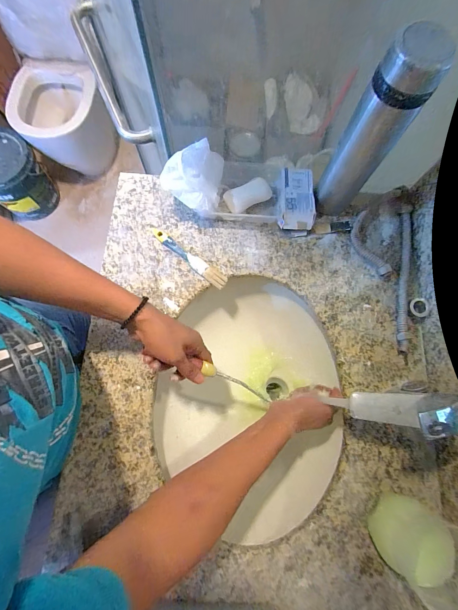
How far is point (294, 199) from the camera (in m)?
0.52
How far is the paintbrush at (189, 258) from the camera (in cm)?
52.5
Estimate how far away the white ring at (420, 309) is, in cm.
49.1
